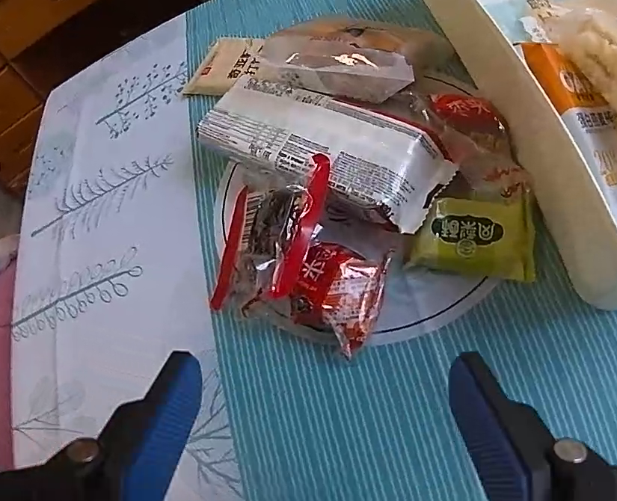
lens-to-point (x=131, y=77) distance - 43 cm.
lens-to-point (x=483, y=131) distance - 23 cm.
point (x=441, y=395) distance from lens - 22 cm.
